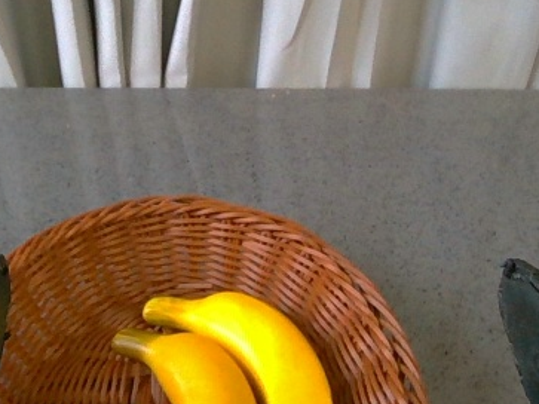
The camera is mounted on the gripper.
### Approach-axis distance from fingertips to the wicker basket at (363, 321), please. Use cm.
14.5 centimeters

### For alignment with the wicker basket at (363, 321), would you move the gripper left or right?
right

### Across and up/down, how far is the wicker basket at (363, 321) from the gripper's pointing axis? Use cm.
right by 7.3 centimeters / down by 16.7 centimeters

